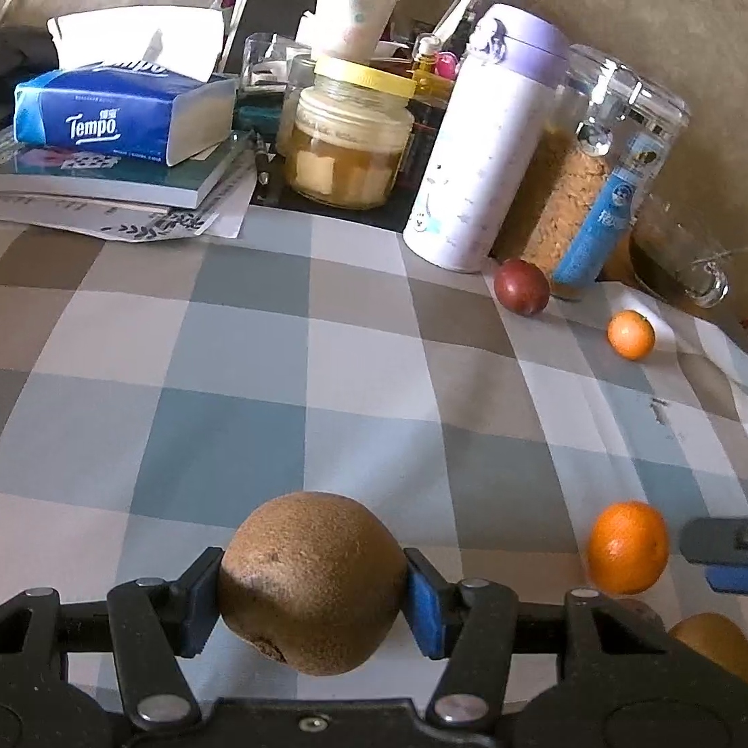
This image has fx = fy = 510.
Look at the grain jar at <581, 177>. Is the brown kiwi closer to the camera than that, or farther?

closer

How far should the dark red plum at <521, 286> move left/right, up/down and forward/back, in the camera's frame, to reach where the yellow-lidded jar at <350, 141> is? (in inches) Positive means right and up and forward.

(-4, +4, +1)

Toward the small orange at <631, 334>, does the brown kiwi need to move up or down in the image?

up

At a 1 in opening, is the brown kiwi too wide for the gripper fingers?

Yes.

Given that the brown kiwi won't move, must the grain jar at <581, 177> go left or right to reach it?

left

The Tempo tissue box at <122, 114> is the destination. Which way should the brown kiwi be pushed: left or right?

left

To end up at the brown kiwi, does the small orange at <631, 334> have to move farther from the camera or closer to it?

closer

